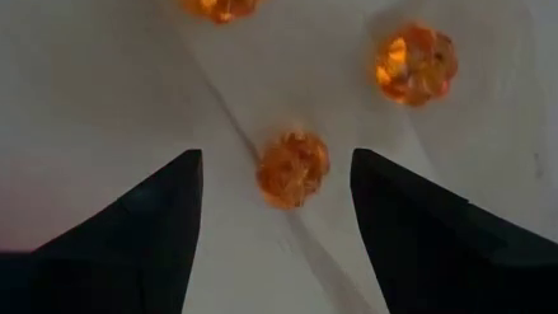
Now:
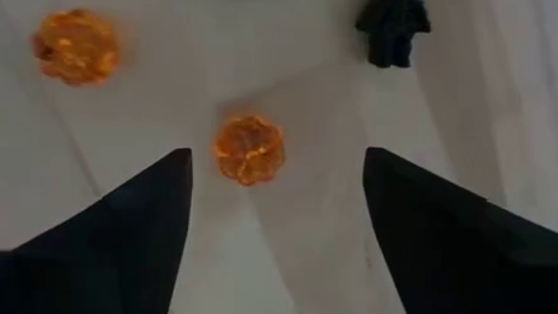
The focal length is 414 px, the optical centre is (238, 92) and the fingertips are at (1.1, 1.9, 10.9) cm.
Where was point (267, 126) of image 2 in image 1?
[430, 33]
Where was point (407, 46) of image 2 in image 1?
out of view
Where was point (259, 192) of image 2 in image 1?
[423, 112]
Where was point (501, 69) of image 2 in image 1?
out of view
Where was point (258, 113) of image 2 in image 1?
[416, 20]
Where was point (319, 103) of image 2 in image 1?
out of view
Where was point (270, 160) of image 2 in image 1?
[439, 74]
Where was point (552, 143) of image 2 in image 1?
out of view
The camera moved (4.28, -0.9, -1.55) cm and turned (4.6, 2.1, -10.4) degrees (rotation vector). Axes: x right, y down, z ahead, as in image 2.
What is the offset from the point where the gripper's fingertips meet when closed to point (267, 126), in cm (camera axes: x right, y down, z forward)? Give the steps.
In image 1: (430, 33)
Lens distortion: small
Without the rotation = (430, 33) rotated by (-4.6, -2.1, 10.4) degrees = (415, 101)
Parallax in x = 415 - 267 = 148 px
Pixels from centre = 415 - 238 = 177 px
Depth = (focal length * move right - pixels from centre * move ahead) / parallax = (414 * 4.28 - 177 * (-1.55)) / 148 = (1771.92 - (-274.35)) / 148 = 2046.27 / 148 = 13.8 cm
Right of the camera = (x - centre x) * depth / focal length = (267 - 238) * 13.8 / 414 = 1.0 cm
Down from the camera = (y - centre y) * depth / focal length = (126 - 92) * 13.8 / 414 = 1.1 cm
Offset = (right, down, depth) - fingertips = (1.0, 1.1, 13.8) - (1.1, 1.9, 10.9) = (-0.1, -0.8, 2.9) cm
If I closed now, would that point be between the fingertips? no
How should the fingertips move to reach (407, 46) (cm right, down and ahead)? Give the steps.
In image 1: out of view, so can't triangulate
Estimated depth ≈ 13.1 cm
Right of the camera = (x - centre x) * depth / focal length = (407 - 238) * 13.1 / 414 = 5.3 cm
Down from the camera = (y - centre y) * depth / focal length = (46 - 92) * 13.1 / 414 = -1.5 cm
Offset = (right, down, depth) - fingertips = (5.3, -1.5, 13.1) - (1.1, 1.9, 10.9) = (4.2, -3.4, 2.2) cm
If I closed now, would that point be between the fingertips? no
